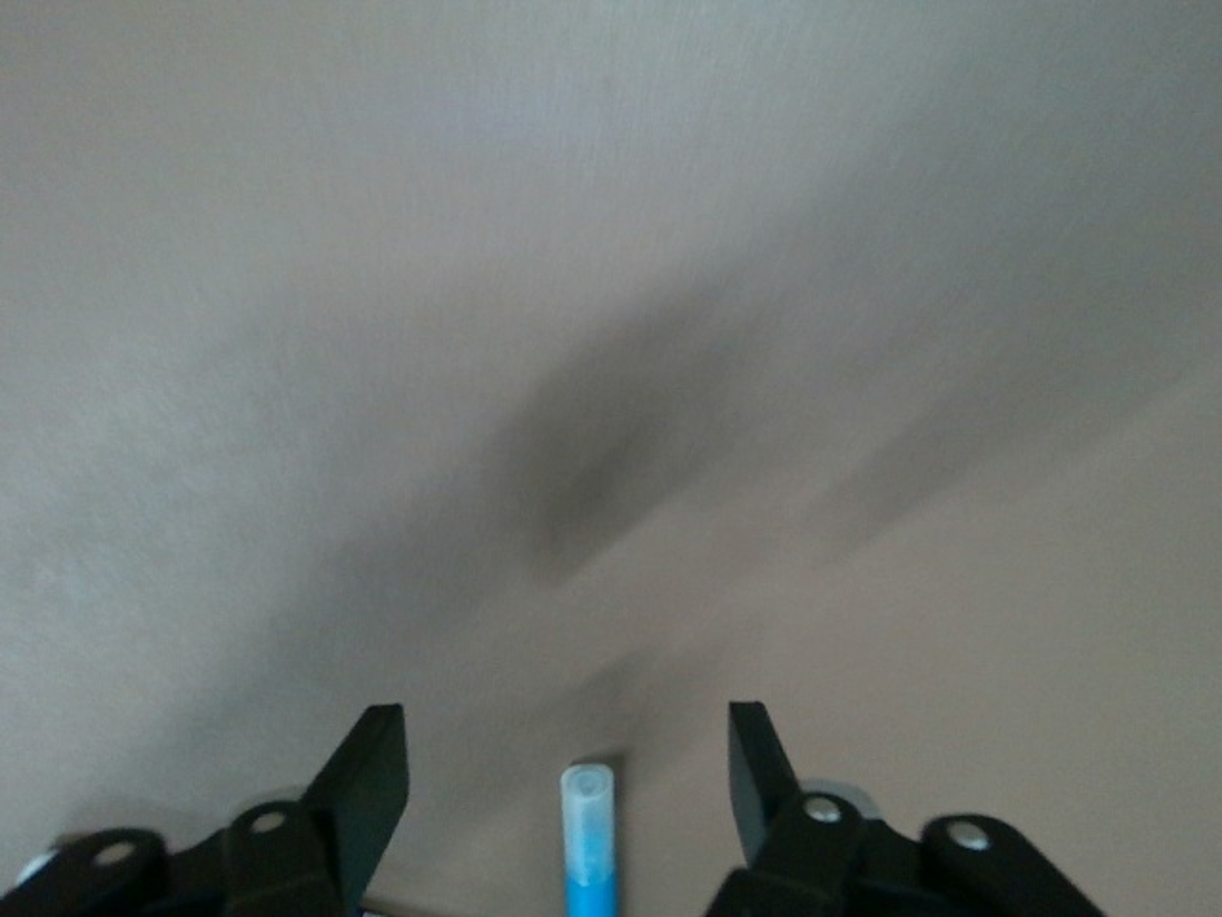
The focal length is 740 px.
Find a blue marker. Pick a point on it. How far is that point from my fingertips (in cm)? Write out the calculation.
Where the fingertips would meet: pixel (566, 730), depth ≈ 16.4 cm
Blue marker: pixel (587, 784), depth ≈ 22.6 cm
Forward = object depth - fingertip depth = 22.6 - 16.4 = 6.2 cm
Right of the fingertips ≈ 0.2 cm
Down from the fingertips ≈ 3.9 cm
Straight-line distance = sqrt(forward^2 + right^2 + down^2) = sqrt(6.2^2 + 0.2^2 + 3.9^2) = 7.3 cm
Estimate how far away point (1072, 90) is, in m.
0.171
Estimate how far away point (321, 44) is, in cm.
15.9
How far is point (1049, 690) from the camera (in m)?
0.231
